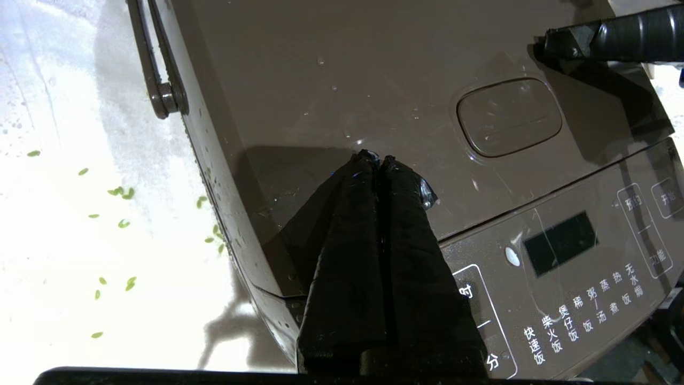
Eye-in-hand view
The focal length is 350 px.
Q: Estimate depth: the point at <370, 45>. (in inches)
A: Somewhere near 7.9 in.
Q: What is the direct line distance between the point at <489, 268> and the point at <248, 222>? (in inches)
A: 4.9 in
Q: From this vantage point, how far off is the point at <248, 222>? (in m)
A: Somewhere near 0.165 m.
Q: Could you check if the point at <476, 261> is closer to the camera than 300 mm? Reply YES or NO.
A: YES
